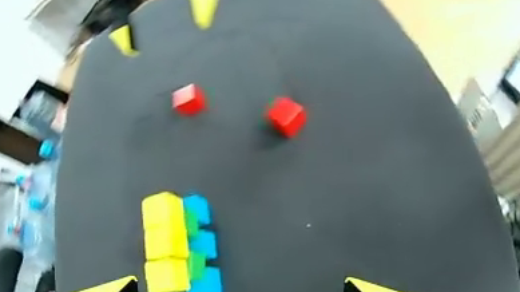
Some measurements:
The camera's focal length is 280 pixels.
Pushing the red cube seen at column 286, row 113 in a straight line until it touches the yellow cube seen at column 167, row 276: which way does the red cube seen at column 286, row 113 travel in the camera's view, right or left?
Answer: Left.
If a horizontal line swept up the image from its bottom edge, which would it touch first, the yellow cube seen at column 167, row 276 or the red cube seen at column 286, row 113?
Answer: The yellow cube.
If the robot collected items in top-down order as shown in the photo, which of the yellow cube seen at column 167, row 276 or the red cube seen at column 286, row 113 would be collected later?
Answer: The yellow cube.
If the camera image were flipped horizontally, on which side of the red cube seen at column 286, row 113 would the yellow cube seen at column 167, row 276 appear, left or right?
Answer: Right.
